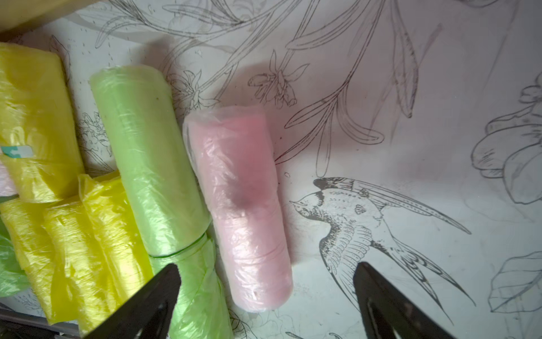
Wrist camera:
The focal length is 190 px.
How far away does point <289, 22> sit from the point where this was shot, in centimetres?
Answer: The depth is 13.5 centimetres.
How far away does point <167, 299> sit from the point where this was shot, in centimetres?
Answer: The depth is 8.8 centimetres.
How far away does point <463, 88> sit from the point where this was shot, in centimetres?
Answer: The depth is 11.8 centimetres.
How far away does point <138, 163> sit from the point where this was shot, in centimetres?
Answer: The depth is 14.6 centimetres.
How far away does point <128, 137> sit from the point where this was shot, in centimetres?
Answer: The depth is 14.3 centimetres.
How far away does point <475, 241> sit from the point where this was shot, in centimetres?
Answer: The depth is 13.3 centimetres.
